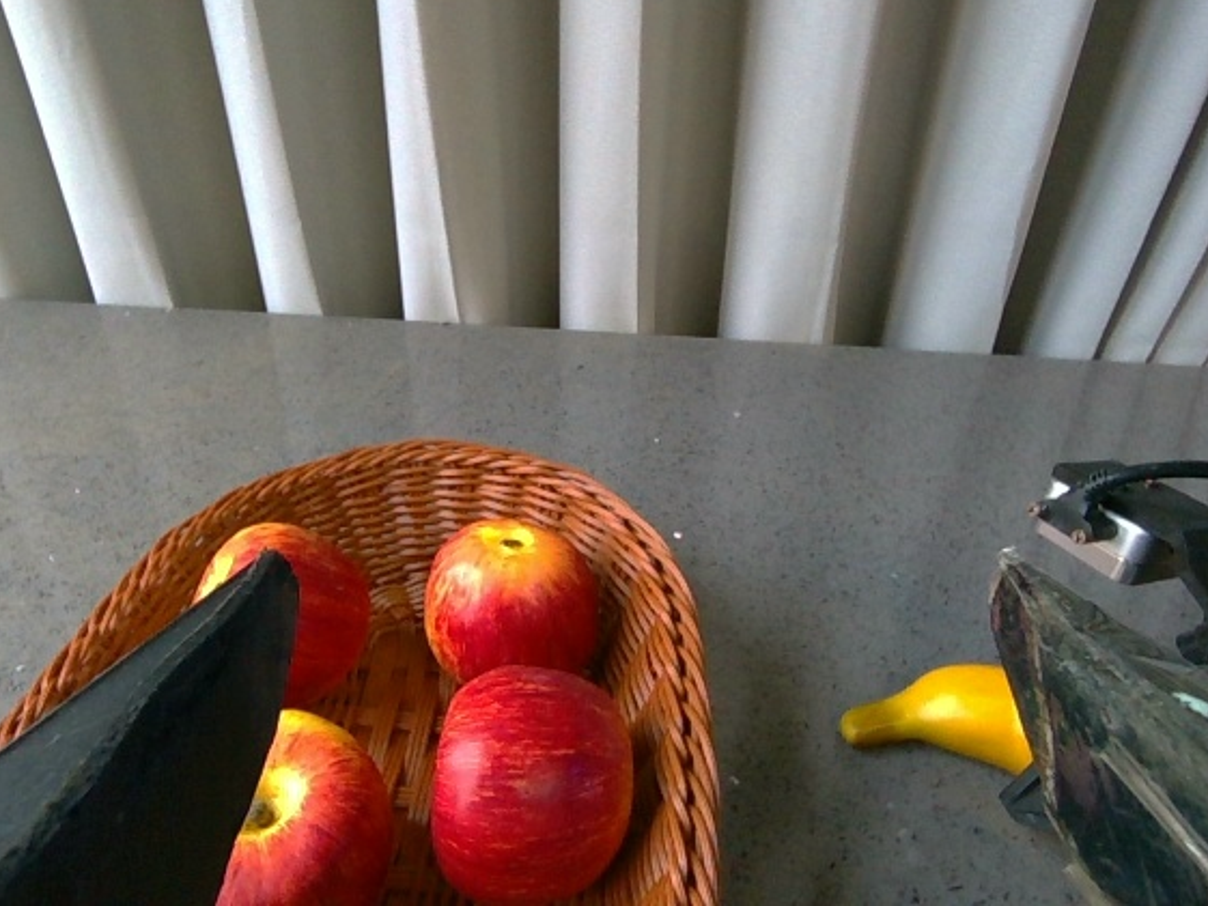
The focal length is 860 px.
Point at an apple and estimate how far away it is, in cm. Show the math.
Pixel: (532, 756)
Edges: (433, 784), (631, 784)
Size in pixels = 631 - 433 = 198 px
True size ≈ 6.1 cm
Depth = focal length · true size / size in pixels = 860 · 6.1 / 198 = 26.5 cm
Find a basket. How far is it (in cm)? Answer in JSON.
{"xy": [390, 498], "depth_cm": 43.1}
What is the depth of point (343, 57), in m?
0.633
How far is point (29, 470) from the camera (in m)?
0.545
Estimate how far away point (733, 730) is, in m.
0.373
